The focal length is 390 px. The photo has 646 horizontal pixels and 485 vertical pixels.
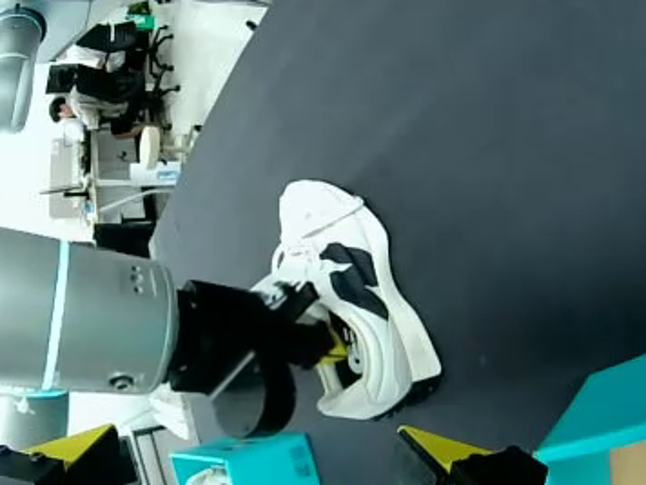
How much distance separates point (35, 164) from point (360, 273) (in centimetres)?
403.9

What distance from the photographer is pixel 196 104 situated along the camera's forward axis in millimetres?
2872

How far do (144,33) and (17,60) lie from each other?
402.2 centimetres

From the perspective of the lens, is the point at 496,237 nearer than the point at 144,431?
Yes

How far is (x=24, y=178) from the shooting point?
9.608ft

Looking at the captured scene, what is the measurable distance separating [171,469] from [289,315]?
322.1 centimetres

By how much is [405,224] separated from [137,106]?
3604 mm

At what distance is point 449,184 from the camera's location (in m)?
0.355

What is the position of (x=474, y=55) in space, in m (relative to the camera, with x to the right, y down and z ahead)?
(0.151, -0.180, 0.317)

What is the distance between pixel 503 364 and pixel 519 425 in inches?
2.38

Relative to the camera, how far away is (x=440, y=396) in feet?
1.180

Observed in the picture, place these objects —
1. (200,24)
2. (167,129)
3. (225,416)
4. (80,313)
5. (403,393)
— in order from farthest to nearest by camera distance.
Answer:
(167,129) → (200,24) → (403,393) → (225,416) → (80,313)

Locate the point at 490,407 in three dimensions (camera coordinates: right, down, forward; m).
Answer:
(0.165, 0.147, 0.314)

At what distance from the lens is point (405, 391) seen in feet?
1.149

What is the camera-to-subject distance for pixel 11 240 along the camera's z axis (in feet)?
0.536

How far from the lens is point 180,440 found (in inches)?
111.61

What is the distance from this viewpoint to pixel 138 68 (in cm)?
352.5

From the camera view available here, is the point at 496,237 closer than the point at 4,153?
Yes

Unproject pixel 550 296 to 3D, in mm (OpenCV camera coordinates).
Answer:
(192, 38, 277)

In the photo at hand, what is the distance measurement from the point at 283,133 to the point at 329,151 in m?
0.110

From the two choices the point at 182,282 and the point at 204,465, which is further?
the point at 182,282

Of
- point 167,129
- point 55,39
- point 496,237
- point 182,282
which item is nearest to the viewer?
point 496,237

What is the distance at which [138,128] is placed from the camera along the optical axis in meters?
3.162
